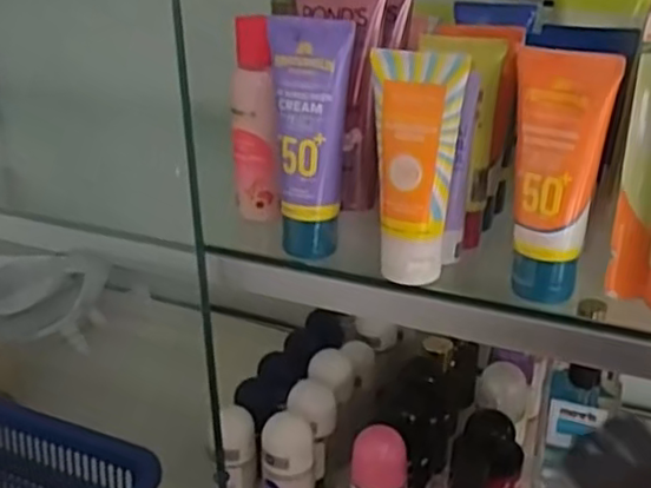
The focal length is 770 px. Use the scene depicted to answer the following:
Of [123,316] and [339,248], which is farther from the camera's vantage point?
[123,316]

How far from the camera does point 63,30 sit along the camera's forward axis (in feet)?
3.342

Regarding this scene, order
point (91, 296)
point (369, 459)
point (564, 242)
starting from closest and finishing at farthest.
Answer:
point (564, 242) < point (369, 459) < point (91, 296)

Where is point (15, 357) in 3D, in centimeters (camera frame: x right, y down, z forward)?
(-31.1, 11.4, 77.7)

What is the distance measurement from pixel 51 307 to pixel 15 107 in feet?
1.014

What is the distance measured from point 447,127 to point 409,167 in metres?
0.029

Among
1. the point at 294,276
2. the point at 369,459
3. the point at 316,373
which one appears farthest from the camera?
the point at 294,276

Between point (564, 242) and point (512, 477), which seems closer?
point (564, 242)

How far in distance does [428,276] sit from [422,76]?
0.108 m

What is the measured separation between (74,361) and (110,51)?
466mm

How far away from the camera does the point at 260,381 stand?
66.0 centimetres

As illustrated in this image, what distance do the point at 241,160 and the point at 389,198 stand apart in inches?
5.14

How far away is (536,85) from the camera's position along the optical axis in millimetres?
383

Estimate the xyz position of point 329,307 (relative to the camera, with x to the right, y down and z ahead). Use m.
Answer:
(0.004, 0.062, 0.759)

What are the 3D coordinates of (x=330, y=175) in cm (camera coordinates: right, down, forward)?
(0.3, -4.0, 44.7)

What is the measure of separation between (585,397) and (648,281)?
0.213m

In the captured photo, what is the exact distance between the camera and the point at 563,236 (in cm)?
39.4

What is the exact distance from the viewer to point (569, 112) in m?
0.380

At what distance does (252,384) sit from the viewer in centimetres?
65.1

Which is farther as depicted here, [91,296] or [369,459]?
[91,296]

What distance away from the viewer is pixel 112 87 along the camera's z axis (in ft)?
3.527

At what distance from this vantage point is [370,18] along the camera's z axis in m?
0.434

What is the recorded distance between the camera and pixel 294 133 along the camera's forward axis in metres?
0.436
